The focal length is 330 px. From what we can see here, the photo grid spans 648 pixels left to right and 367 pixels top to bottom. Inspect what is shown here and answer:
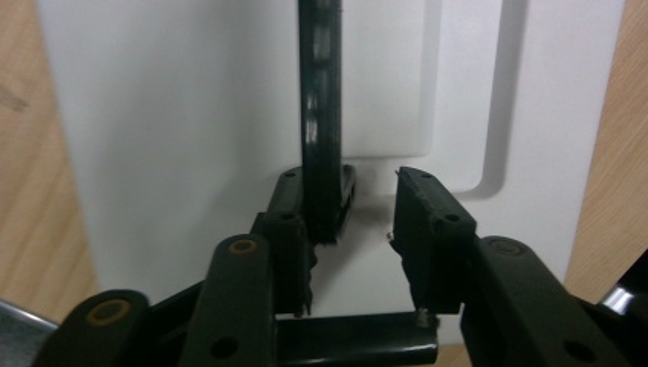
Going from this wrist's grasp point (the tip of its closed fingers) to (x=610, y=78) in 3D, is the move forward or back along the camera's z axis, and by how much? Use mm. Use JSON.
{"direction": "forward", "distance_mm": 20}

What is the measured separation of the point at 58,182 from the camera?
0.129m

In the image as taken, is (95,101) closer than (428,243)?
No

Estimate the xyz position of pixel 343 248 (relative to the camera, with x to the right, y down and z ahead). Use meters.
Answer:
(0.007, 0.024, 0.122)

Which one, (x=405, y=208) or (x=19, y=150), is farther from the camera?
(x=19, y=150)

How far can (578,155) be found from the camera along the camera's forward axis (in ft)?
0.378

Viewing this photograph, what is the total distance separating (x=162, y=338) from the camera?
0.061 meters

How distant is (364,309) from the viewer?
0.417 feet

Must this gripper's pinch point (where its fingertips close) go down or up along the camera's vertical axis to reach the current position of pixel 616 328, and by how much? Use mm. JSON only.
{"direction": "down", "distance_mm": 18}

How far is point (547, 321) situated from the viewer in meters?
0.052

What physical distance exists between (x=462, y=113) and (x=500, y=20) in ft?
0.101

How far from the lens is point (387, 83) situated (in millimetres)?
110

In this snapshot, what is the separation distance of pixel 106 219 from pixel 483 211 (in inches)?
5.27

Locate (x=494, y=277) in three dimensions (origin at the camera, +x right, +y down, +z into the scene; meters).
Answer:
(0.032, 0.018, 0.062)

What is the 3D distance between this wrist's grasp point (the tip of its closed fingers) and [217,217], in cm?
4.8

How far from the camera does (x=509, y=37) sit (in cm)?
10.6

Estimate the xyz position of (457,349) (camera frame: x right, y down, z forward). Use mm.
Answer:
(66, 82, 163)

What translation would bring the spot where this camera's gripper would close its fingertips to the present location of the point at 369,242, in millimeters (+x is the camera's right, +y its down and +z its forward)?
(7, 14, 8)

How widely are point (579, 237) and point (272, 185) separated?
0.468 feet

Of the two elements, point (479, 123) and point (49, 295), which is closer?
point (479, 123)

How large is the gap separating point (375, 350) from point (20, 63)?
0.164 metres

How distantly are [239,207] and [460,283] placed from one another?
0.250 feet

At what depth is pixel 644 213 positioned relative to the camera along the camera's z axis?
151 millimetres

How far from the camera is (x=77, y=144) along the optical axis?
0.353 ft

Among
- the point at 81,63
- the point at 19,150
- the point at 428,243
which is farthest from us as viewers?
the point at 19,150

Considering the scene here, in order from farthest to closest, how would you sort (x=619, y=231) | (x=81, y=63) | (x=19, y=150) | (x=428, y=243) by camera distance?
1. (x=619, y=231)
2. (x=19, y=150)
3. (x=81, y=63)
4. (x=428, y=243)
